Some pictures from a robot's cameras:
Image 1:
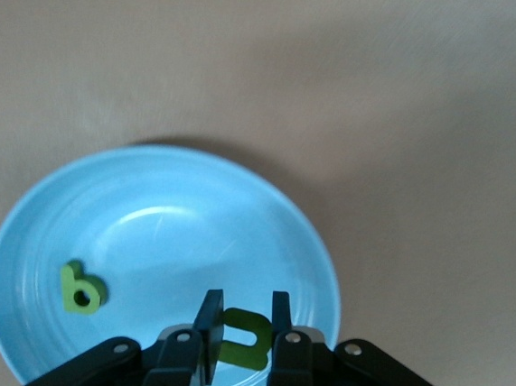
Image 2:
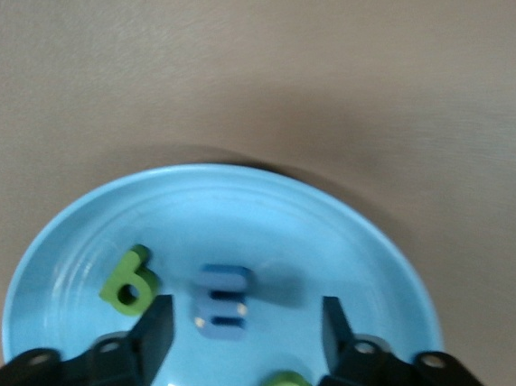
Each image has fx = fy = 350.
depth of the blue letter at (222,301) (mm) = 167
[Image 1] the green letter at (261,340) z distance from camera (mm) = 162
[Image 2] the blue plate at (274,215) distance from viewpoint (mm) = 158
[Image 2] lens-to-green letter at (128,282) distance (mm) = 169
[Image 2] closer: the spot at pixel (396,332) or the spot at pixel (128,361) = spot at pixel (128,361)
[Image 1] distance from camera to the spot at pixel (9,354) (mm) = 209
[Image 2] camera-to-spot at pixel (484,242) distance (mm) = 164
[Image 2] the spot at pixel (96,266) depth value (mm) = 170
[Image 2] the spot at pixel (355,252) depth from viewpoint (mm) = 156
